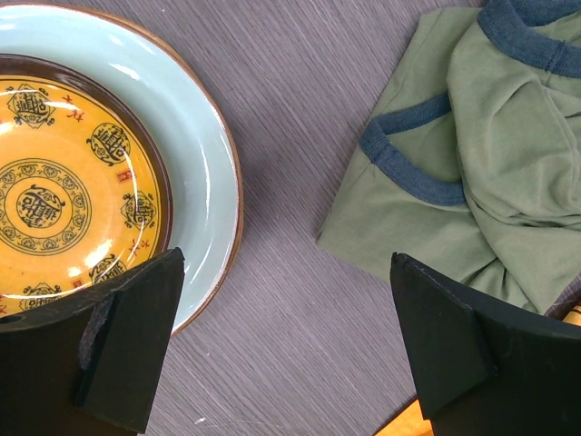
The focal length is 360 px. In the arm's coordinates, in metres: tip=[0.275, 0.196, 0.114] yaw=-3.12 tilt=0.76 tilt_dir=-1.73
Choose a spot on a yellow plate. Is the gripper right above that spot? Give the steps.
Yellow plate: pixel (85, 194)
Spot straight below the gripper: (263, 225)
Gap right in the picture ≈ -0.104 m
Gap up in the picture ≈ 0.023 m
Picture right, in the arm's axes = (cos(yaw), sin(yaw)) = (cos(-3.12), sin(-3.12)) = (-1.000, -0.022)
Picture up, in the arm's axes = (-sin(yaw), cos(yaw)) = (0.022, -1.000)
Move = gap right × picture right + gap up × picture up = -0.104 × (-1.000, -0.022) + 0.023 × (0.022, -1.000) = (0.105, -0.021) m
New position = tip + move = (0.275, 0.196) + (0.105, -0.021) = (0.380, 0.175) m
Distance to move = √(0.105² + (-0.021)²) = 0.107 m
Lined up (within 0.02 m)? 0.107 ≥ 0.02, so no
